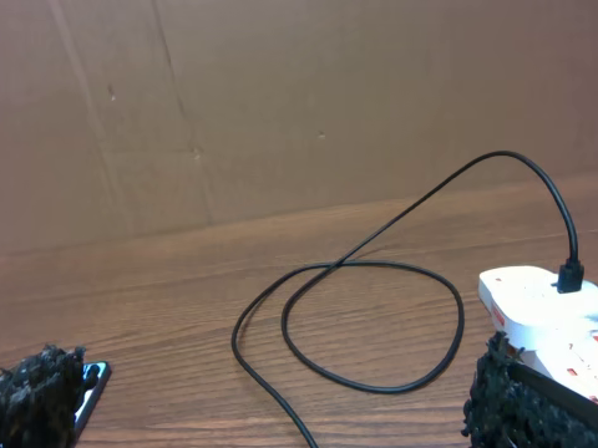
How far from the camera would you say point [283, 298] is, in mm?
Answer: 444 mm
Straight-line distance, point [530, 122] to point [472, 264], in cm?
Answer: 27.0 cm
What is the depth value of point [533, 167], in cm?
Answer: 31.8 cm
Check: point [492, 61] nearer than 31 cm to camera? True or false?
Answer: False
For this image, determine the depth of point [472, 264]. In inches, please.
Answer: 17.4 in
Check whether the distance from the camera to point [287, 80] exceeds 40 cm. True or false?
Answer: True
